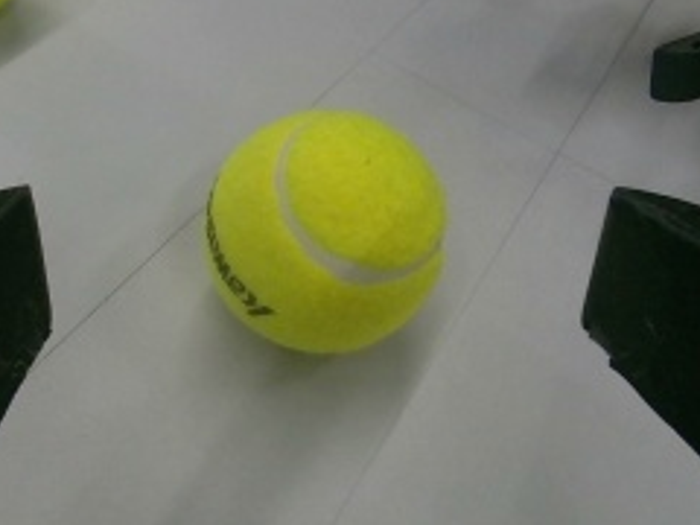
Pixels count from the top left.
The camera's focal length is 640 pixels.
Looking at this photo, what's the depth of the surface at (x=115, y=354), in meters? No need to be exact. About 0.18 m
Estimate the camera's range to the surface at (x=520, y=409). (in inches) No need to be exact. About 8 in
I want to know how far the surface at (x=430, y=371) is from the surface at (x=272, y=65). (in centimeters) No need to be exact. About 15 cm
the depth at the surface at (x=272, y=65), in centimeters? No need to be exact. About 27 cm
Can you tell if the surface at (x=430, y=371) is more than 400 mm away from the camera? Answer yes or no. No
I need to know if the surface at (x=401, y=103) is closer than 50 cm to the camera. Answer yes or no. Yes
